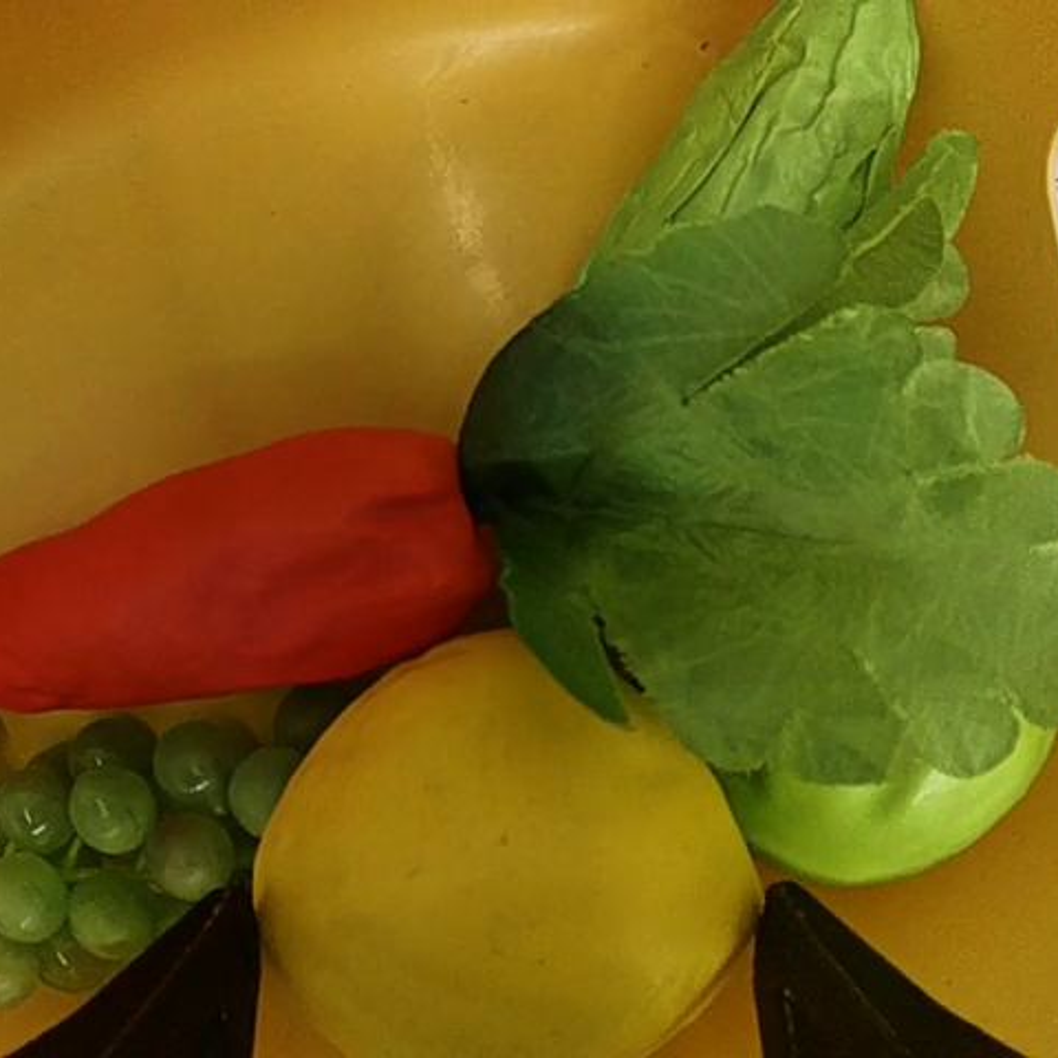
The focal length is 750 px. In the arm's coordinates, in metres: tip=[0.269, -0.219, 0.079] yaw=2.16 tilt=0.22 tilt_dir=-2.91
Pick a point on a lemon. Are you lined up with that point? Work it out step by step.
Lemon: at (499, 876)
Spot straight below the gripper: (503, 930)
Offset right in the image ≈ -0.001 m
Offset up in the image ≈ 0.015 m
Image right, in the arm's axes = (cos(yaw), sin(yaw)) = (cos(2.16), sin(2.16)) = (-0.556, 0.831)
Image up, in the arm's axes = (-sin(yaw), cos(yaw)) = (-0.831, -0.556)
Move = offset right · image right + offset up · image up = -0.001 · (-0.556, 0.831) + 0.015 · (-0.831, -0.556) = (-0.012, -0.009) m
Target = tip + move = (0.269, -0.219) + (-0.012, -0.009) = (0.257, -0.228) m
Length of the move = √((-0.012)² + (-0.009)²) = 0.015 m
Lined up (within 0.02 m)? 0.015 < 0.02, so yes
